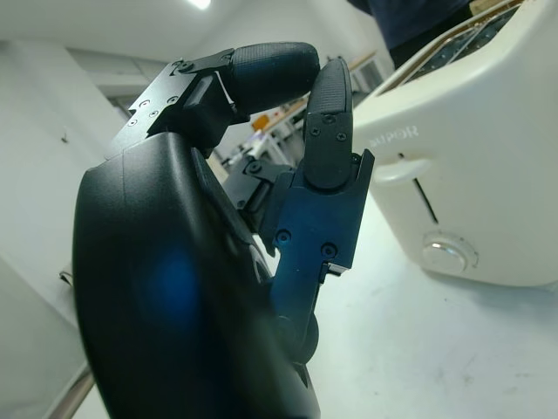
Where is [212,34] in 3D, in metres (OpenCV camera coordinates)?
(-0.737, -2.059, 3.170)

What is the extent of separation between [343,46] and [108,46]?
8.124ft

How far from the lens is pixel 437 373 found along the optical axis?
0.600ft

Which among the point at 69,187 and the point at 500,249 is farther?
the point at 69,187

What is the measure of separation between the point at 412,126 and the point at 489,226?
0.085 meters

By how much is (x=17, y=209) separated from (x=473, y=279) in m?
1.627

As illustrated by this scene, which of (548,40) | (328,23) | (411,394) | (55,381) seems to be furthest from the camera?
(328,23)

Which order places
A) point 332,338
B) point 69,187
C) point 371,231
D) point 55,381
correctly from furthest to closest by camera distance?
1. point 69,187
2. point 55,381
3. point 371,231
4. point 332,338

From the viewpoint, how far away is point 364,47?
3.039 m

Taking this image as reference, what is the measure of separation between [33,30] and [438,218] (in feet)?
8.408

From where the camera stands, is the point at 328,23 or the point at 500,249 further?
the point at 328,23

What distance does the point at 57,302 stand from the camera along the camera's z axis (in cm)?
104.9

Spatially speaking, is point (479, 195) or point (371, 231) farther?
point (371, 231)

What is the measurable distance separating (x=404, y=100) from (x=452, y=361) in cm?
18.6

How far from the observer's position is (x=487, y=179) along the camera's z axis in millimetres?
156

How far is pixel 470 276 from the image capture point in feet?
0.665

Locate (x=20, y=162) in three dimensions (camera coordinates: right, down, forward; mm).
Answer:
(-1269, -200, 1282)

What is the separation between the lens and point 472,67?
0.144m

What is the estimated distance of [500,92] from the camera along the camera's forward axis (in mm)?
136

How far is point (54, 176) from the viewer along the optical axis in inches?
54.92

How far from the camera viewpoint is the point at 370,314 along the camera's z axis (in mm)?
253

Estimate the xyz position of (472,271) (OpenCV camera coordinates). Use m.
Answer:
(0.155, 0.053, 0.199)

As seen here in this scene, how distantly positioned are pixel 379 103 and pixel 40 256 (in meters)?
1.471
